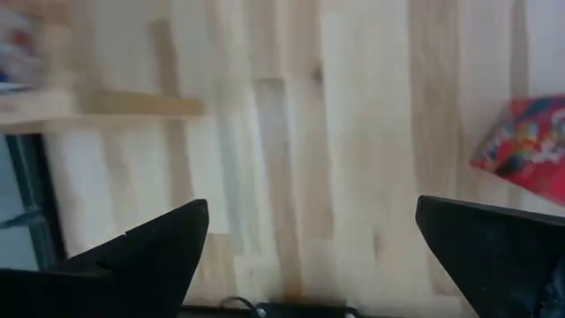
What is the remaining forward travel for the fingers to reach the loose red box near (525, 145)? Use a full sentence. Answer: In the pointing direction, the distance still to close between the jaws and the loose red box near (525, 145) is 115 mm.
How far do the fingertips need to slide left or right to match up with the loose red box near (525, 145)? Use a full sentence. Answer: Measured left/right from the fingertips, the loose red box near (525, 145) sits 176 mm right.
